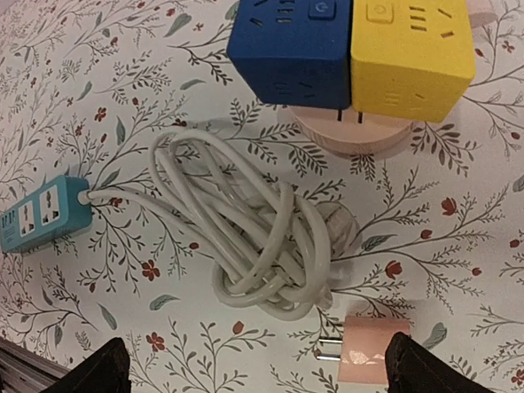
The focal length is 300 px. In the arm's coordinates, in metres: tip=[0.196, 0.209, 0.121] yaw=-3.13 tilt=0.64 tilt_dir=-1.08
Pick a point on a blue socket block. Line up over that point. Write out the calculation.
Blue socket block: at (289, 45)
Spot straight below the gripper: (295, 314)
Error right in the picture: about 0.011 m
Error up in the picture: about 0.128 m
Picture right, in the arm's axes = (cos(yaw), sin(yaw)) = (cos(-3.13), sin(-3.13)) = (-1.000, -0.012)
Picture up, in the arm's axes = (-sin(yaw), cos(yaw)) = (0.012, -1.000)
Move = error right * picture right + error up * picture up = 0.011 * (-1.000, -0.012) + 0.128 * (0.012, -1.000) = (-0.009, -0.128) m
Goal = tip + move = (0.196, 0.209) + (-0.009, -0.128) = (0.187, 0.081) m
Distance to move = sqrt((-0.009)^2 + (-0.128)^2) = 0.128 m
Lined up to begin with (within 0.02 m)? 0.128 >= 0.02, so no
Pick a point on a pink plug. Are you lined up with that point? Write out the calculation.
Pink plug: at (368, 336)
Spot straight below the gripper: (295, 314)
Error right in the picture: about 0.041 m
Error up in the picture: about -0.020 m
Picture right, in the arm's axes = (cos(yaw), sin(yaw)) = (cos(-3.13), sin(-3.13)) = (-1.000, -0.012)
Picture up, in the arm's axes = (-sin(yaw), cos(yaw)) = (0.012, -1.000)
Move = error right * picture right + error up * picture up = 0.041 * (-1.000, -0.012) + (-0.020) * (0.012, -1.000) = (-0.041, 0.020) m
Goal = tip + move = (0.196, 0.209) + (-0.041, 0.020) = (0.155, 0.229) m
Distance to move = sqrt((-0.041)^2 + 0.020^2) = 0.046 m
Lined up (within 0.02 m)? 0.046 >= 0.02, so no
